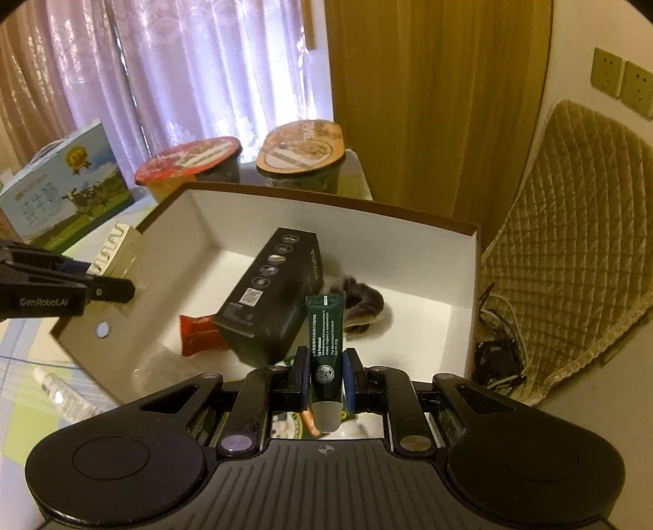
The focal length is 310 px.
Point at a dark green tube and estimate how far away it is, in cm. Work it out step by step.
Pixel: (325, 308)
Edge pixels: (325, 294), (325, 432)
Size in pixels = 432 − 294 = 138 px
Real size ≈ 6.4 cm
Depth = focal length × real size / size in pixels = 310 × 6.4 / 138 = 14.4 cm
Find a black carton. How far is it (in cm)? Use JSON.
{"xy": [261, 317], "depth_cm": 23.9}
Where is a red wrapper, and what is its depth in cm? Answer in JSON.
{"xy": [198, 332], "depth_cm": 29.9}
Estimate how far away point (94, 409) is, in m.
0.27
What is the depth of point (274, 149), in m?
0.42
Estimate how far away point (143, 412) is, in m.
0.06
